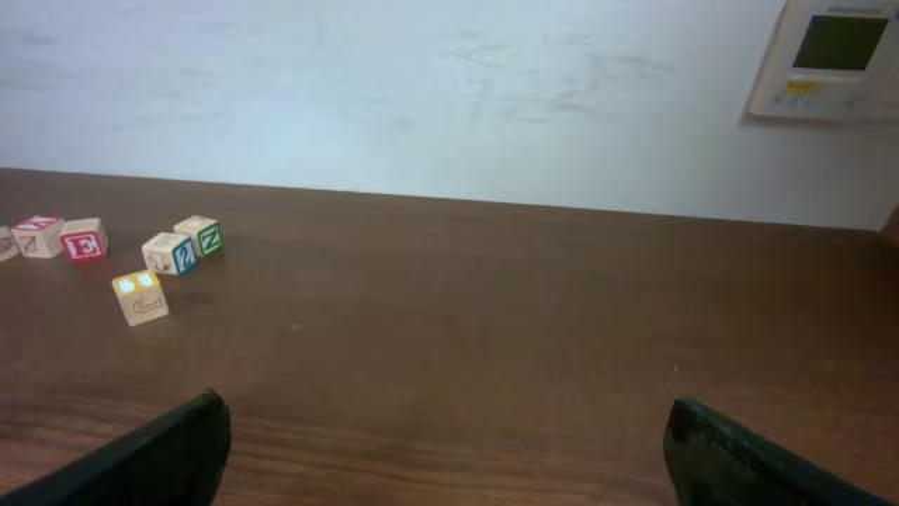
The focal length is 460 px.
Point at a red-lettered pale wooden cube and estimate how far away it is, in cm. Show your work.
Position in the image: (82, 236)
Edge pixels: (82, 220), (86, 259)
Size in pixels = sqrt((86 - 82)^2 + (259 - 220)^2) = 39 px
Physical size ≈ 3.8 cm
Depth = focal length * physical size / size in pixels = 460 * 3.8 / 39 = 44.8 cm
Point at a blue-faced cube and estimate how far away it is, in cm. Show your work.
Position in the image: (170, 259)
Edge pixels: (169, 234), (169, 273)
Size in pixels = 273 - 234 = 39 px
Physical size ≈ 3.7 cm
Depth = focal length * physical size / size in pixels = 460 * 3.7 / 39 = 43.6 cm
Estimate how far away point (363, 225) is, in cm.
54.0
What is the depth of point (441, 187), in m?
0.62
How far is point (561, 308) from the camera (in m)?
0.42
